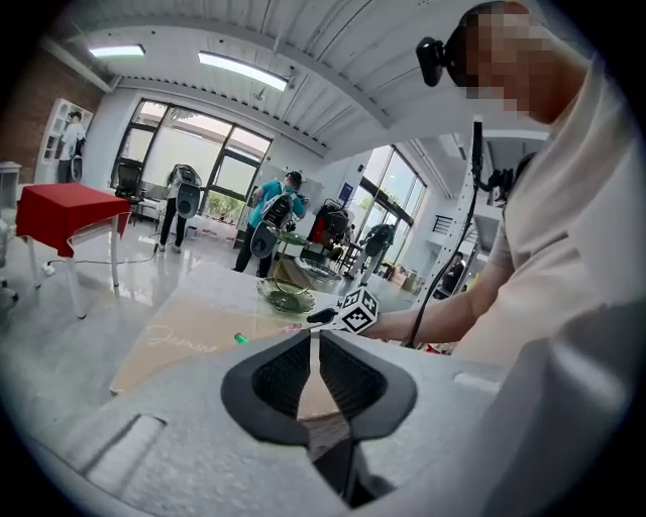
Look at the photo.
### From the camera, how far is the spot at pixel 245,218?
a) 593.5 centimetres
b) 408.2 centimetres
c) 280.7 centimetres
c

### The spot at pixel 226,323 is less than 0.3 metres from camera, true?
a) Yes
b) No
b

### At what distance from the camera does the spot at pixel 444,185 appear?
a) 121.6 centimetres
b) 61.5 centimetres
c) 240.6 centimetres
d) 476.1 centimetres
d

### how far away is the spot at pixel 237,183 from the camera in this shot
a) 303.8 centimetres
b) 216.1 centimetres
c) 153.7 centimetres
a

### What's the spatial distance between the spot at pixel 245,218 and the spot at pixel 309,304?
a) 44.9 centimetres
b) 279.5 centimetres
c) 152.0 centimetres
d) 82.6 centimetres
b

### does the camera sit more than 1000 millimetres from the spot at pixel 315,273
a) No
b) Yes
a

